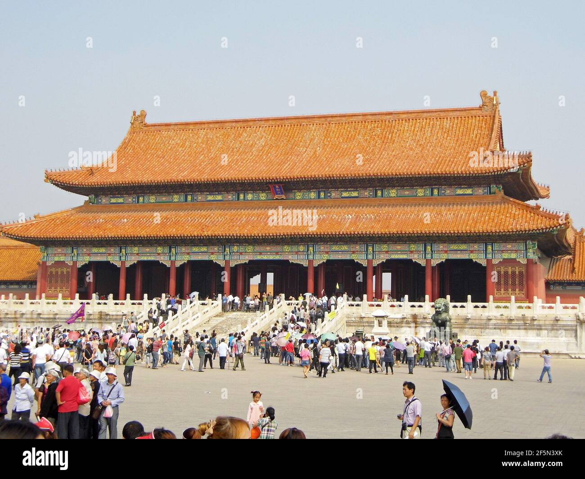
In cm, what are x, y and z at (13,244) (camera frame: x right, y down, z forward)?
(-2093, 35, 6128)

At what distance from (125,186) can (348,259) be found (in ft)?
50.1

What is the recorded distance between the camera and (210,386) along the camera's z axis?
75.8ft

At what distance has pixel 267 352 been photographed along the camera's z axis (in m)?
30.8

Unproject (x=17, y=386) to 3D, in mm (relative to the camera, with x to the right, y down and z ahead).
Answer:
(-4732, 2519, 14055)

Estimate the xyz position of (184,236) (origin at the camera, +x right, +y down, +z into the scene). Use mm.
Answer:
(-6144, -192, 46406)

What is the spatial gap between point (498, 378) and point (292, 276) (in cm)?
2400

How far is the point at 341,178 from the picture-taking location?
154ft

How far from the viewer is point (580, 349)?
1420 inches

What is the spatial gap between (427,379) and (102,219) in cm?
2981

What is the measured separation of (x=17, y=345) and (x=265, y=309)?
67.9 ft

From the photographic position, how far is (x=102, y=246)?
48.5 metres

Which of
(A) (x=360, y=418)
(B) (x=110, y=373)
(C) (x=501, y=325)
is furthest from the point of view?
(C) (x=501, y=325)

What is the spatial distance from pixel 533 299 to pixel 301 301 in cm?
1096

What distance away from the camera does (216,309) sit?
4069 cm

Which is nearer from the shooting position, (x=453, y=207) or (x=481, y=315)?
(x=481, y=315)

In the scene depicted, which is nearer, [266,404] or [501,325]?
[266,404]

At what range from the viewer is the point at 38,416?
43.0 feet

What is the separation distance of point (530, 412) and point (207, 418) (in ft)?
24.4

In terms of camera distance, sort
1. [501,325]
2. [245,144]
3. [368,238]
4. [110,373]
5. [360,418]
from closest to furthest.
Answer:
[110,373] < [360,418] < [501,325] < [368,238] < [245,144]

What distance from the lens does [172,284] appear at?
46750mm

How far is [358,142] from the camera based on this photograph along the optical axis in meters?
51.2
